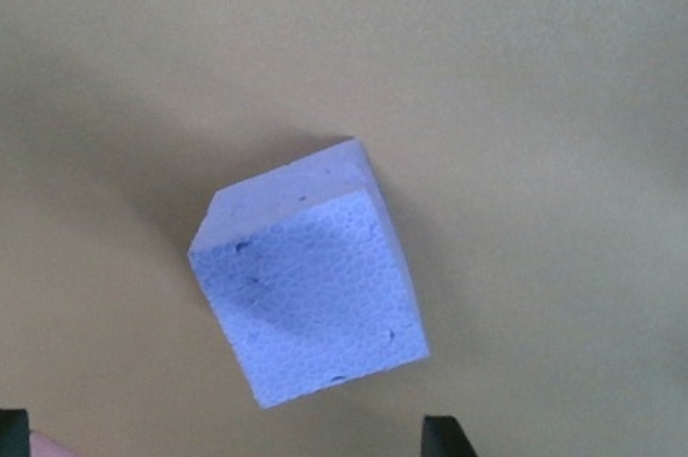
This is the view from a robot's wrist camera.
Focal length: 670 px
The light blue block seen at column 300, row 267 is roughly 6.0 centimetres across.
